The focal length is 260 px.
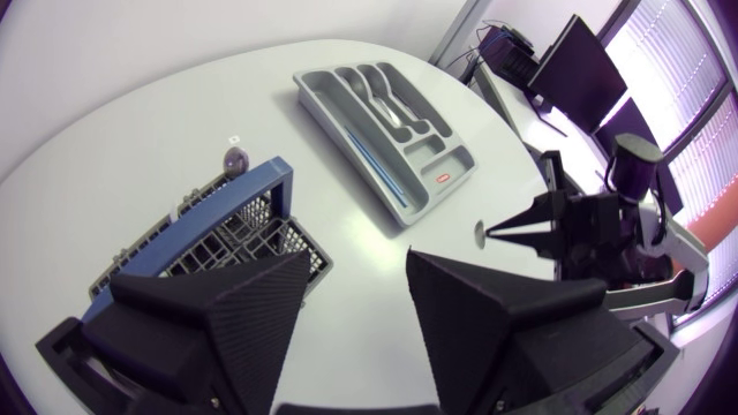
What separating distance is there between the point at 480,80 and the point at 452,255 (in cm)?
109.6

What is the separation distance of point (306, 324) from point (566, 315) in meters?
0.33

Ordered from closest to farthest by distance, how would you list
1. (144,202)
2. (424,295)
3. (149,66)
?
(424,295) → (144,202) → (149,66)

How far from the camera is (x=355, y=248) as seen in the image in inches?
15.20

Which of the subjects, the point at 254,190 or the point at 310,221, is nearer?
the point at 254,190

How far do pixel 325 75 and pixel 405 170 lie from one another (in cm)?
25.9

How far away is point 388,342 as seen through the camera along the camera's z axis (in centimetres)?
32.3

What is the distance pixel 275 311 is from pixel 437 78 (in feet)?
2.88

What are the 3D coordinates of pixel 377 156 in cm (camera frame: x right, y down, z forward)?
(3.7, -6.1, 49.2)

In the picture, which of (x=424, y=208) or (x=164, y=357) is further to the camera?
(x=424, y=208)

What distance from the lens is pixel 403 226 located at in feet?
1.34

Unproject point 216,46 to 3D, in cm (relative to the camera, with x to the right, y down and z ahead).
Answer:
(-33.5, -33.4, 48.5)

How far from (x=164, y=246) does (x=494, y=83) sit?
1.28 meters

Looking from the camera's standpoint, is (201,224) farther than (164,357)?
Yes

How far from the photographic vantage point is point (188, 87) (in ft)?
1.42

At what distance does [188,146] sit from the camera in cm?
37.1

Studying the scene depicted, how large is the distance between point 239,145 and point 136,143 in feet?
0.67

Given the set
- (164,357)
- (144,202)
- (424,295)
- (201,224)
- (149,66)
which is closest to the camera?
(164,357)

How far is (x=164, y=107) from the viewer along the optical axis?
1.276ft

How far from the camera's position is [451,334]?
6.2cm

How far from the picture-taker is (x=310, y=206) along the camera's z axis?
397 millimetres

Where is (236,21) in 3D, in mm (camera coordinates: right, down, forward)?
(-280, -385, 467)

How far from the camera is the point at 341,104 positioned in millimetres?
518
